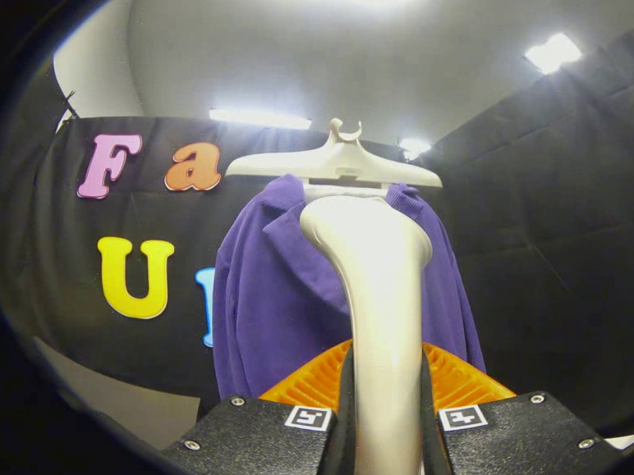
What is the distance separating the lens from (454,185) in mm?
916

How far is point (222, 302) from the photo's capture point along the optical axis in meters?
0.33

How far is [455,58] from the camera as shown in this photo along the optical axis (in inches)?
63.20

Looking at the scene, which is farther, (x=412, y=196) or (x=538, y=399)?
(x=412, y=196)

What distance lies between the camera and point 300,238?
12.99 inches

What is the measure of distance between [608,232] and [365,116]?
2907 millimetres

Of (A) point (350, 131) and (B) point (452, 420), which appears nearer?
(B) point (452, 420)

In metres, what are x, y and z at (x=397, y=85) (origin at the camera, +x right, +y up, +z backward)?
(0.694, 1.704, -2.144)

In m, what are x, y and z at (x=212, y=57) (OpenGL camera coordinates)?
(-1.008, 1.624, -1.613)

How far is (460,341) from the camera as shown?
1.102 ft

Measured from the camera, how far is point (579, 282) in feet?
1.36

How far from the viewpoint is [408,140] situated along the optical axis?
10.677 ft

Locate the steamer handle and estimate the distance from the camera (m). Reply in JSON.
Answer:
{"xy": [383, 330], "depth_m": 0.112}

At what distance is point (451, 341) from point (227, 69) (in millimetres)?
2586

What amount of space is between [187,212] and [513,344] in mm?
1159

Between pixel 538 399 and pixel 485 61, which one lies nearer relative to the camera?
pixel 538 399

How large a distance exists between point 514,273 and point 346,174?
600 mm

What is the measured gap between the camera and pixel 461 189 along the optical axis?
880mm
